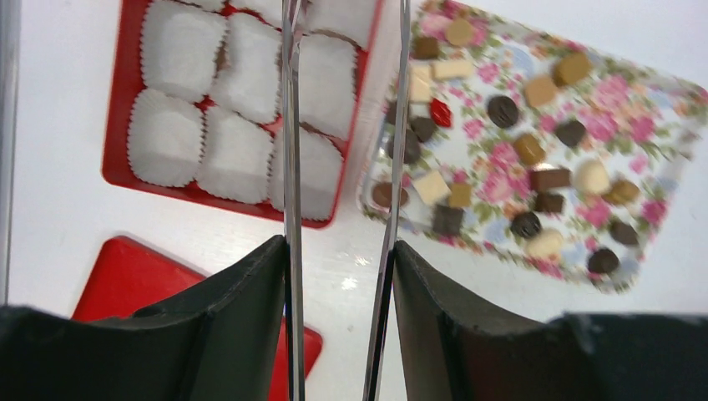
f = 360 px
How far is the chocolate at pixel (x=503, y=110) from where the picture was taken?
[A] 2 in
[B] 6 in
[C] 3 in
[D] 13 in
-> D
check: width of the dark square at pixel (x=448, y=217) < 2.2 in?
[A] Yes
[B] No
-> A
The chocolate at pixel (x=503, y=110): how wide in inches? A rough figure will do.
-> 1 in
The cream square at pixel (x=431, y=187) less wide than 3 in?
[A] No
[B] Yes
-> B
